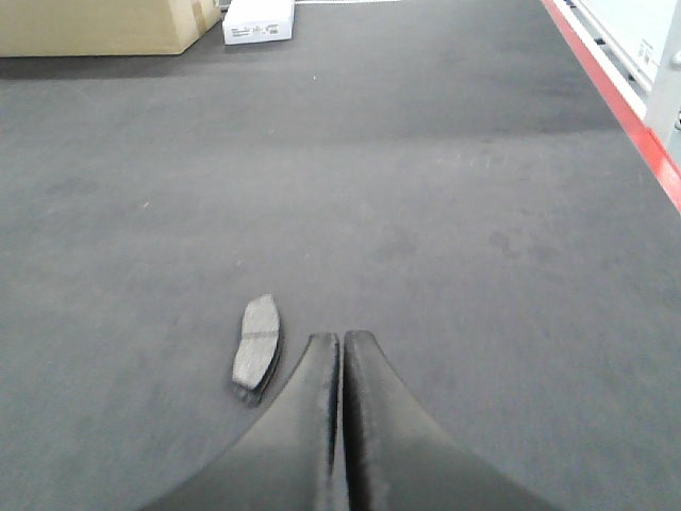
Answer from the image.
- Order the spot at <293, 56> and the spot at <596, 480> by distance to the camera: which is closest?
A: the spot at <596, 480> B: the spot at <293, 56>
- A
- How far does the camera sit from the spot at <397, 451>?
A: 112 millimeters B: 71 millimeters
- B
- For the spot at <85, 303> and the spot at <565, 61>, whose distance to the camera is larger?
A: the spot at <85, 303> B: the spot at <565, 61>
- B
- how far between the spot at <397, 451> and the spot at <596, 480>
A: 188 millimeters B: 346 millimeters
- B
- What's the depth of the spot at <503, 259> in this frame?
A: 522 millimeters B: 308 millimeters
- A
